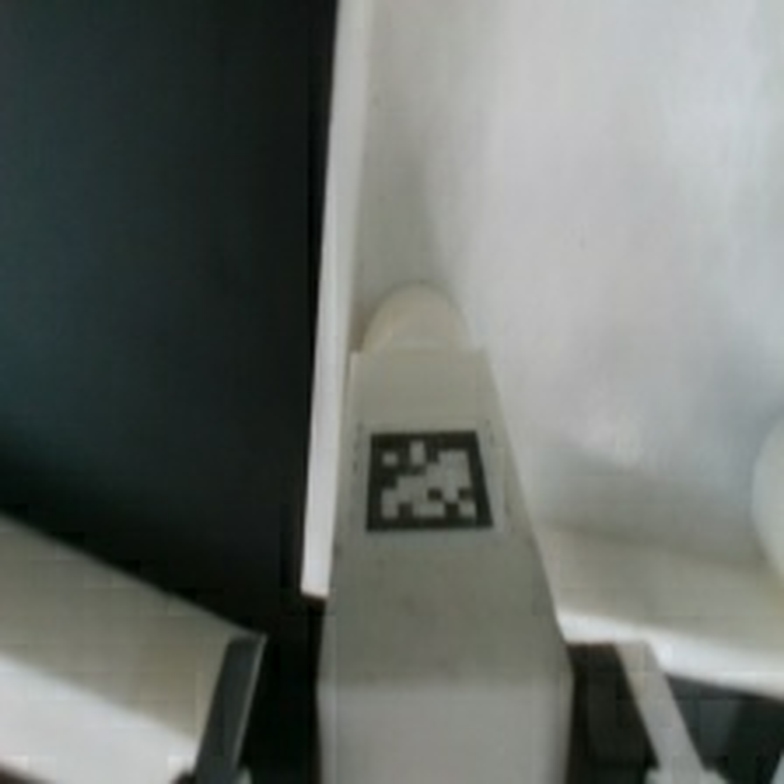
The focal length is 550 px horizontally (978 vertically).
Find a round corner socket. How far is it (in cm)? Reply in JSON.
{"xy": [414, 316], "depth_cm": 14.8}
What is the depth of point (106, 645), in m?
0.153
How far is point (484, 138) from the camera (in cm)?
14.4
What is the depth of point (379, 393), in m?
0.101
